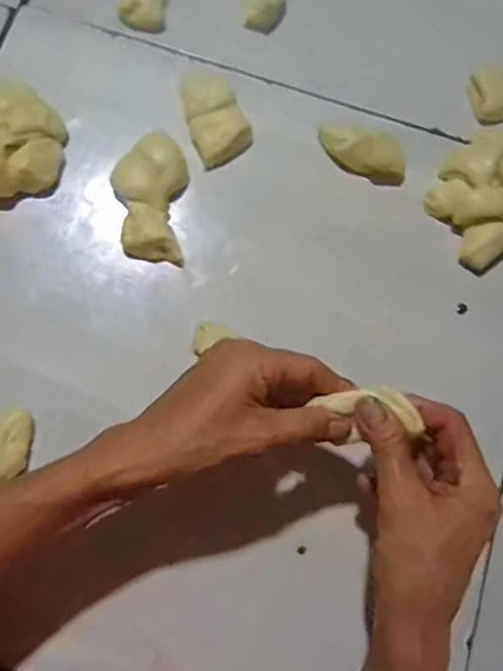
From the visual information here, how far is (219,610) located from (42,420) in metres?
0.191

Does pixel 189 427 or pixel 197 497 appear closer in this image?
pixel 189 427

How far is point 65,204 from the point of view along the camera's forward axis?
0.466 metres

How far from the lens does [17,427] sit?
0.418m

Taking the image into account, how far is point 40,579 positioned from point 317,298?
0.976ft

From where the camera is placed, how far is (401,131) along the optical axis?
1.666 feet

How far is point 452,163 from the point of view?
1.623 ft

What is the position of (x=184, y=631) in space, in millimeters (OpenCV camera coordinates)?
(-49, 217, 431)

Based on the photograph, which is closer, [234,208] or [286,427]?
[286,427]

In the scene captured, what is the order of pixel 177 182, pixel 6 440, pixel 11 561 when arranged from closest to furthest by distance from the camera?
pixel 11 561 → pixel 6 440 → pixel 177 182

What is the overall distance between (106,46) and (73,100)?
6.4 cm

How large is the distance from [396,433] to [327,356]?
0.442ft

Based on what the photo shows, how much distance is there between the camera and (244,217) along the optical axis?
19.04 inches

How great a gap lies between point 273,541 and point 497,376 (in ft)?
0.736

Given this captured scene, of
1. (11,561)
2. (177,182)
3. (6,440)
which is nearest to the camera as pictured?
(11,561)

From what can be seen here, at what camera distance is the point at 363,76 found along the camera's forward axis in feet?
2.366

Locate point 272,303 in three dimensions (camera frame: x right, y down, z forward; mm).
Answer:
(17, -27, 473)

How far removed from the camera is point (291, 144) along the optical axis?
490mm

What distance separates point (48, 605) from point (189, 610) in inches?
4.01

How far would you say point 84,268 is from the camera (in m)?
0.459

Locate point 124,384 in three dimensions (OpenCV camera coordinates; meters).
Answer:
(-0.098, 0.038, 0.448)

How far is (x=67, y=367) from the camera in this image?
0.428m

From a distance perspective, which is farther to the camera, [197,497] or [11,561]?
[197,497]
